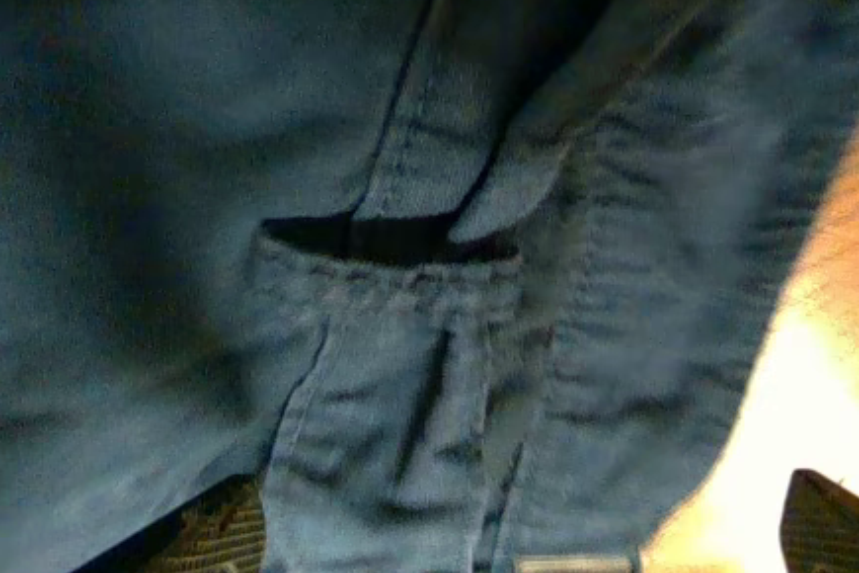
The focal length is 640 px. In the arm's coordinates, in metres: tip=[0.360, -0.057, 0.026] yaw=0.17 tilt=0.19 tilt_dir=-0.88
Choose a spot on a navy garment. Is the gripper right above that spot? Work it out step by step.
Navy garment: at (340, 222)
Where the gripper would land: (499, 359)
Offset right in the picture ≈ -0.026 m
Offset up in the picture ≈ 0.031 m
Picture right, in the arm's axes = (cos(yaw), sin(yaw)) = (cos(0.17), sin(0.17)) = (0.986, 0.169)
Picture up, in the arm's axes = (-sin(yaw), cos(yaw)) = (-0.169, 0.986)
Move = offset right × picture right + offset up × picture up = -0.026 × (0.986, 0.169) + 0.031 × (-0.169, 0.986) = (-0.031, 0.026) m
Goal = tip + move = (0.360, -0.057) + (-0.031, 0.026) = (0.329, -0.031) m
Length of the move = √((-0.031)² + 0.026²) = 0.040 m
Lined up (within 0.02 m)? 0.040 ≥ 0.02, so no
